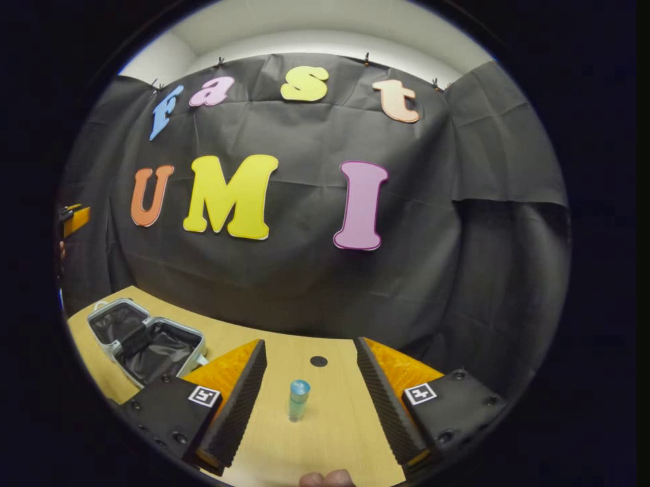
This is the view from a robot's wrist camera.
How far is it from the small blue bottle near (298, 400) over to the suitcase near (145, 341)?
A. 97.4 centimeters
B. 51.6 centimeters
B

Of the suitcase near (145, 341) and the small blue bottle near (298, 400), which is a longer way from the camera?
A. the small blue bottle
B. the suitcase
B

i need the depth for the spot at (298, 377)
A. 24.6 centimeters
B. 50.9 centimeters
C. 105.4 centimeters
B

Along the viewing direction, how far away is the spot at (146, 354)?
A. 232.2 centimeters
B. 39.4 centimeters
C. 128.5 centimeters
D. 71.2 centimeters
B

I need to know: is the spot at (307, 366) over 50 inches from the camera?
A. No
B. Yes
A

